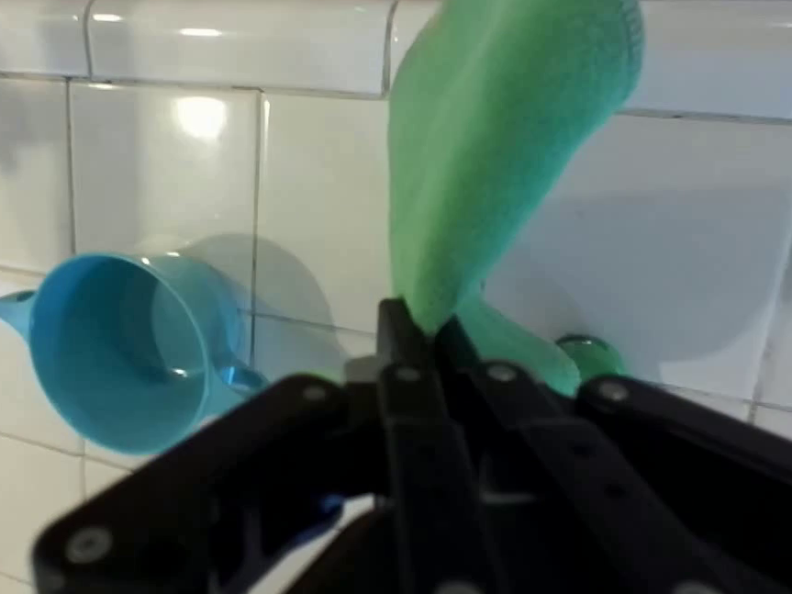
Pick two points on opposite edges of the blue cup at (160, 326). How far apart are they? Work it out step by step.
True size ≈ 10.7 cm
Opposite edges: (47, 396), (234, 281)
Apparent size = √((234 − 47)² + (396 − 281)²) = 220 px
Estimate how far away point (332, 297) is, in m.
0.332
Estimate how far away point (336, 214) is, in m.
0.322
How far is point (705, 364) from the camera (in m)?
0.279
